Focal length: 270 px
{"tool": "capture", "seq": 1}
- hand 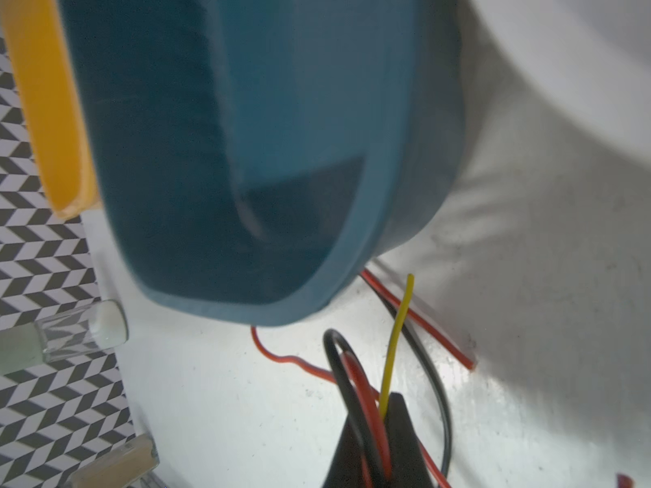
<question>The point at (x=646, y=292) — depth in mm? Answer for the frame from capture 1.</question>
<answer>63</answer>
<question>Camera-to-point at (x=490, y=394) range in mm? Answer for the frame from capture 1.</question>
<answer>98</answer>
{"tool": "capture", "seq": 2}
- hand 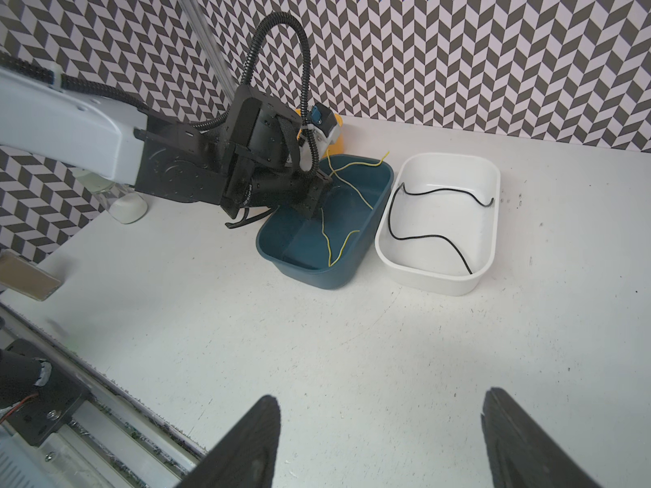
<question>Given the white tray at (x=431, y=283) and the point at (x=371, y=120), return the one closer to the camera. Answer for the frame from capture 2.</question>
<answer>white tray at (x=431, y=283)</answer>
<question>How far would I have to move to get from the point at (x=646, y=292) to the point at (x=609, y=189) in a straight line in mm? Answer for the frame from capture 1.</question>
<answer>28</answer>
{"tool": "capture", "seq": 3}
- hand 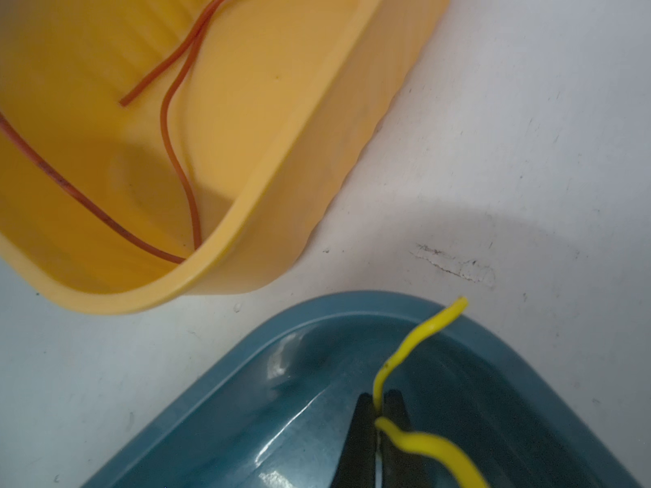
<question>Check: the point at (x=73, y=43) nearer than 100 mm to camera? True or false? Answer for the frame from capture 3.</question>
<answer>False.</answer>
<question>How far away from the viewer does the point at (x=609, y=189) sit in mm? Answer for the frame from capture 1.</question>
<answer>66</answer>
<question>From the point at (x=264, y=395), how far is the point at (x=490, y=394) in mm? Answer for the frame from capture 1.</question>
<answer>176</answer>
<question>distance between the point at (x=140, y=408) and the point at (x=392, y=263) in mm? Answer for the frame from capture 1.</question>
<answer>544</answer>
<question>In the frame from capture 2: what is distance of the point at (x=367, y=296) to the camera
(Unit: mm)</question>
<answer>436</answer>
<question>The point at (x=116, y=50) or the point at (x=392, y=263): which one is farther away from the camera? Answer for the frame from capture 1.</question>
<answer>point at (x=116, y=50)</answer>
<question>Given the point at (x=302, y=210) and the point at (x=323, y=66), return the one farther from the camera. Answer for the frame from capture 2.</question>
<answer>point at (x=323, y=66)</answer>
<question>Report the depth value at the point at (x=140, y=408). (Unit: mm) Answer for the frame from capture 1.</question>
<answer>483</answer>
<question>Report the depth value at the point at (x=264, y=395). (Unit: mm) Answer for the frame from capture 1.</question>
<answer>222</answer>
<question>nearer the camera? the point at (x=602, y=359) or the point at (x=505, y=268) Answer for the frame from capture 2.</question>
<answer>point at (x=602, y=359)</answer>
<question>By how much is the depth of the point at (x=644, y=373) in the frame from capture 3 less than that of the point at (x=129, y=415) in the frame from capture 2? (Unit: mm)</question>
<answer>325</answer>
